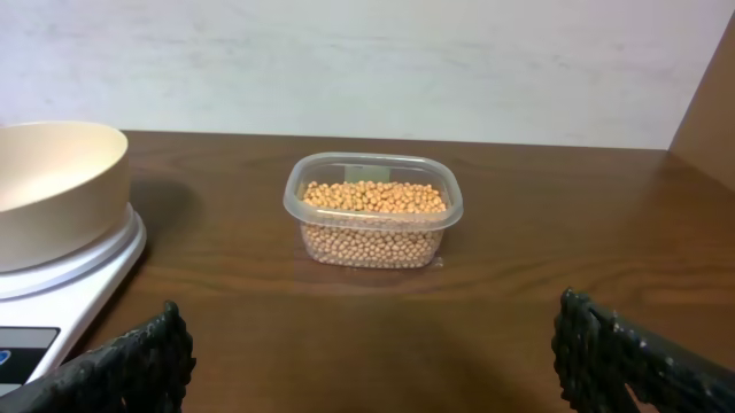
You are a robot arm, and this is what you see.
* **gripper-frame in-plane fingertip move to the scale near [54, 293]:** left: 23.5 cm and down: 10.6 cm
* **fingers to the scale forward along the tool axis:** 15.2 cm
